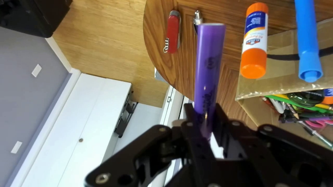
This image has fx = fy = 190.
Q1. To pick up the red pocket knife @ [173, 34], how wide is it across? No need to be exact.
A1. 22 mm

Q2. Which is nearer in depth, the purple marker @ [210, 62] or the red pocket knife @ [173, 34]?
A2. the purple marker

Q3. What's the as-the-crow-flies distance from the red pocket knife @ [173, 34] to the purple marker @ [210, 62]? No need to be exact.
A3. 212 mm

